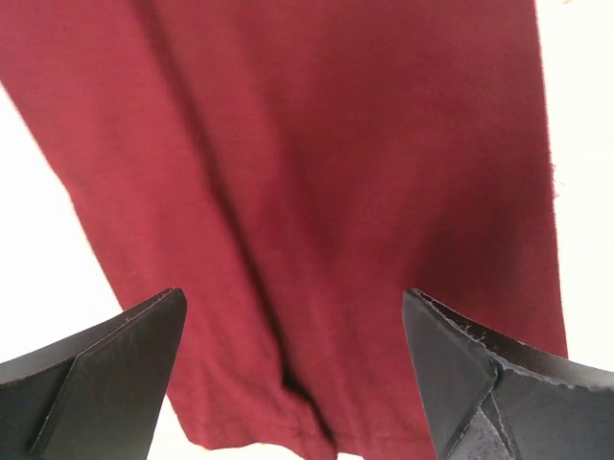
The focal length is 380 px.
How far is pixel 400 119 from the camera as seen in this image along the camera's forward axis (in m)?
0.135

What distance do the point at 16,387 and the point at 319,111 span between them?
0.122 metres

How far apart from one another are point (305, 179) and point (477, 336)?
0.311 feet

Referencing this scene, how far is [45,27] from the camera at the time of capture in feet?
0.597

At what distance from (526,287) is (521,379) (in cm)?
9.0

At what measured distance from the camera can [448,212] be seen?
0.142 meters

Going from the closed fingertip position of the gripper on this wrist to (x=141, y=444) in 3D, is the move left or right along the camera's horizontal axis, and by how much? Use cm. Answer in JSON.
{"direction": "left", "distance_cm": 4.2}

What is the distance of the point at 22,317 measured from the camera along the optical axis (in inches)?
13.20

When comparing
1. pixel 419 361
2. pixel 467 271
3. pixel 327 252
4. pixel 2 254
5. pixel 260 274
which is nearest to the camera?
pixel 419 361

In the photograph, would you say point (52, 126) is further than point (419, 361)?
Yes

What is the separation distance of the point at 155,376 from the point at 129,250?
134 millimetres

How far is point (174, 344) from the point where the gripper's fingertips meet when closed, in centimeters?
4.7

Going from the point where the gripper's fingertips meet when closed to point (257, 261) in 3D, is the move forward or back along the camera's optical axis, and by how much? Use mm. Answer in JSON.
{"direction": "forward", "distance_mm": 44}

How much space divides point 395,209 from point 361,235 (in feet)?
0.065

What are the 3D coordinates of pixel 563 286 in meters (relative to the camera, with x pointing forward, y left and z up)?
(0.138, -0.093, -0.020)

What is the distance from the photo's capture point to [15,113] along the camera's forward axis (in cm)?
21.9

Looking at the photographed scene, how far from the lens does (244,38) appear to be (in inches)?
5.70

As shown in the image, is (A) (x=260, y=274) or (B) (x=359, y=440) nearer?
(A) (x=260, y=274)

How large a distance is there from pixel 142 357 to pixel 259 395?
14.9cm

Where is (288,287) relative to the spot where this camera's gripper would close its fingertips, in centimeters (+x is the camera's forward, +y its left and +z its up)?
(4.4, 0.5, -0.4)

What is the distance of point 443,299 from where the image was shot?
0.525ft

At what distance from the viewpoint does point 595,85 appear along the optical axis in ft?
0.360

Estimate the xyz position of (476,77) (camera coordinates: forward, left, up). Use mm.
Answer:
(119, -52, 50)

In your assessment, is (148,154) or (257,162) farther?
(148,154)

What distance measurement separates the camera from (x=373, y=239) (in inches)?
6.32

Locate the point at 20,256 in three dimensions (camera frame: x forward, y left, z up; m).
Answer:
(0.288, 0.228, -0.018)

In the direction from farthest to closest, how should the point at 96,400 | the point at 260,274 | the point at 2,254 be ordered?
the point at 2,254
the point at 260,274
the point at 96,400
